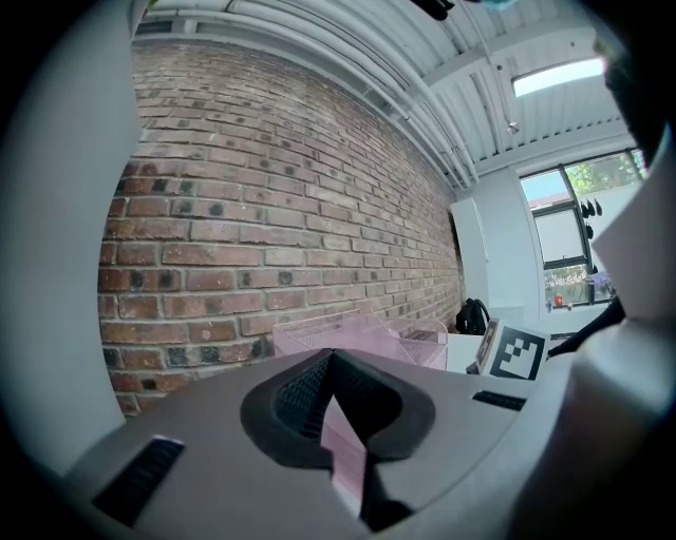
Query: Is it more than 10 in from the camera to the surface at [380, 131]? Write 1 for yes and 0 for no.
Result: 1
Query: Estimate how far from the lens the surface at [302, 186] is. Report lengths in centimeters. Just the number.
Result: 49.0
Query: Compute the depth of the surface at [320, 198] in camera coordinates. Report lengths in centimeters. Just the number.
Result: 52.7
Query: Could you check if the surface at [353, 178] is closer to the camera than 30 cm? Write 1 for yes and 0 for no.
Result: 0
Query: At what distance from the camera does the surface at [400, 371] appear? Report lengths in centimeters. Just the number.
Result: 6.9
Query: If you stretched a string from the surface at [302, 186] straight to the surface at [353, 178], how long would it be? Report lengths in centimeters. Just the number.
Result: 27.4
